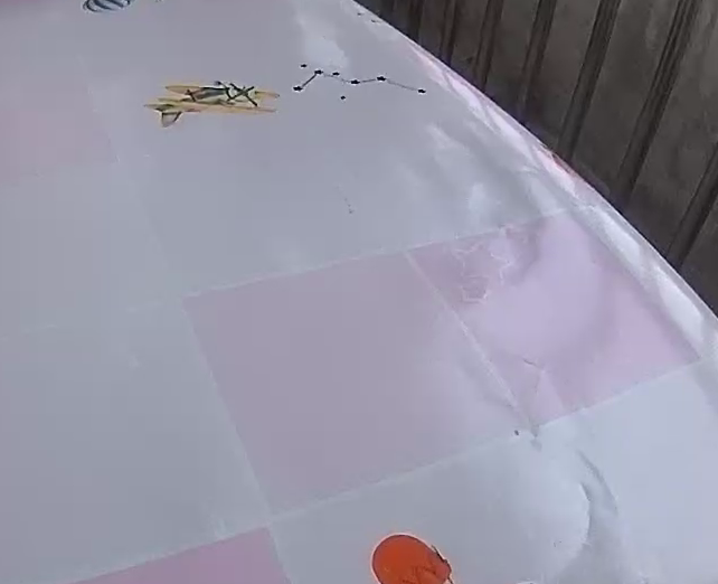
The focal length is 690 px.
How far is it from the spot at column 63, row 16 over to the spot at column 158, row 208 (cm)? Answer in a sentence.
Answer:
Between the spot at column 63, row 16 and the spot at column 158, row 208, the distance is 27.7cm.
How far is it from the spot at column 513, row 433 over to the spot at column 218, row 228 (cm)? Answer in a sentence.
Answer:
Between the spot at column 513, row 433 and the spot at column 218, row 228, the distance is 13.7cm.
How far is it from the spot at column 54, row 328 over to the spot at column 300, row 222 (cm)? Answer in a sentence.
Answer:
Between the spot at column 54, row 328 and the spot at column 300, row 222, the distance is 10.5cm.
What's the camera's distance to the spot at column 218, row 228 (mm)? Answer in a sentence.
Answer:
The distance between the lens and the spot at column 218, row 228 is 266mm.
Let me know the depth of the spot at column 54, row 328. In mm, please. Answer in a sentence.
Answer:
Measured from the camera, the spot at column 54, row 328 is 226mm away.
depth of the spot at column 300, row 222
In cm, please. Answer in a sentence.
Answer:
The estimated depth of the spot at column 300, row 222 from the camera is 27.5cm.
